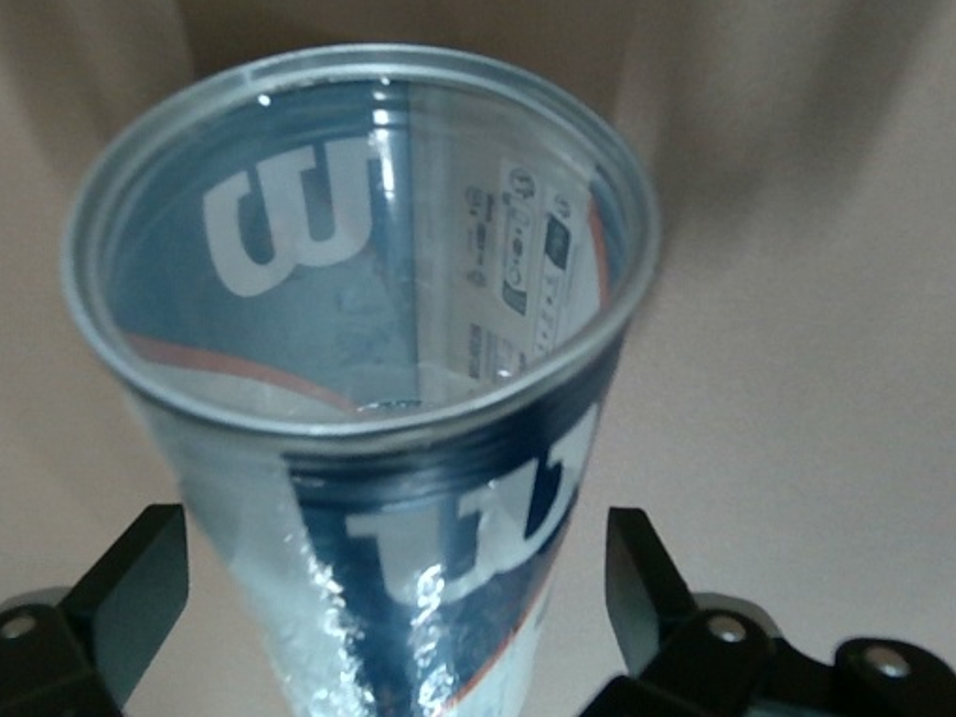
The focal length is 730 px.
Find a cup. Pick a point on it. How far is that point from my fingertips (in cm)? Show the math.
Where the fingertips would meet: pixel (396, 549), depth ≈ 16.4 cm
Cup: pixel (358, 266), depth ≈ 14.7 cm
Forward = object depth − fingertip depth = 14.7 − 16.4 = -1.7 cm
Right of the fingertips ≈ -0.7 cm
Down from the fingertips ≈ -6.4 cm
Straight-line distance = √(forward² + right² + down²) = √((-1.7)² + (-0.7)² + (-6.4)²) = 6.7 cm
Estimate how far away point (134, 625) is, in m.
0.127
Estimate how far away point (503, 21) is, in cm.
11.9
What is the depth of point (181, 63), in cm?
12.8
